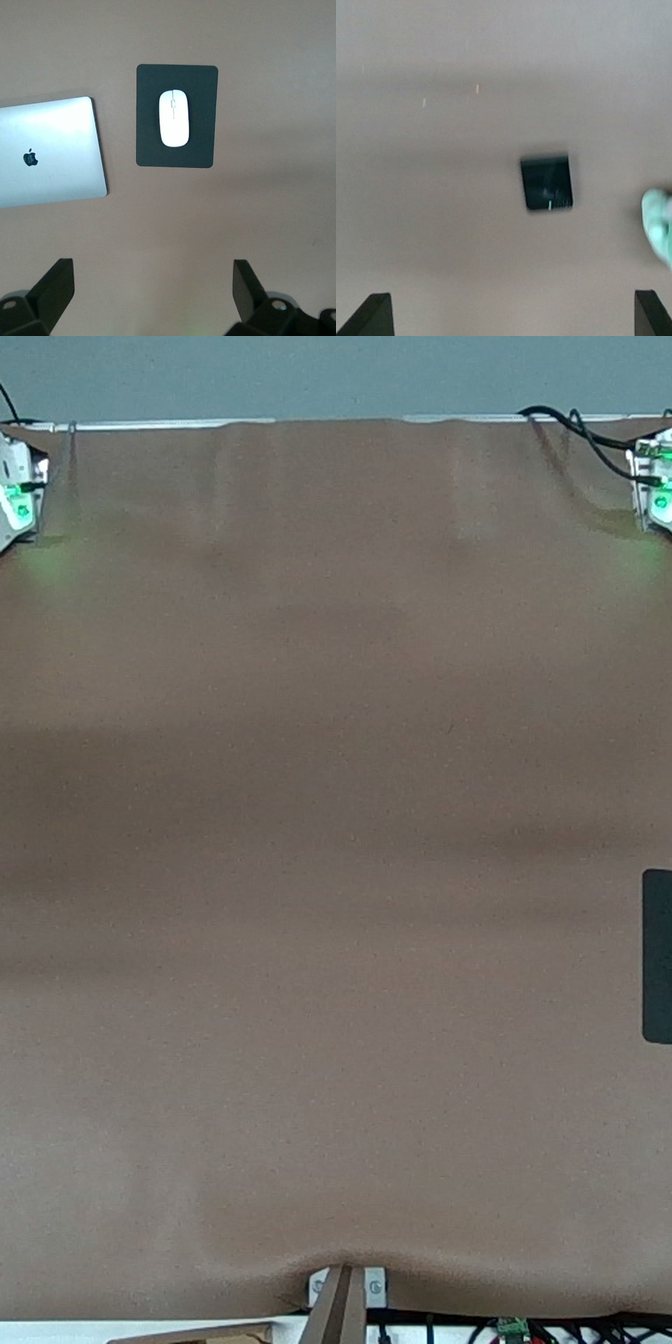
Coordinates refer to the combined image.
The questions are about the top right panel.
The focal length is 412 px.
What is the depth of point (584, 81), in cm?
57.6
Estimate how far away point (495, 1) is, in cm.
55.5
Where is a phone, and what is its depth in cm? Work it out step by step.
Position in the image: (547, 182)
Opposite edges: (543, 156), (549, 210)
Size in pixels = √((549 − 543)² + (210 − 156)²) = 54 px
True size ≈ 8.3 cm
Depth = focal length × true size ÷ size in pixels = 412 × 8.3 ÷ 54 = 63.3 cm
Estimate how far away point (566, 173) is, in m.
0.602
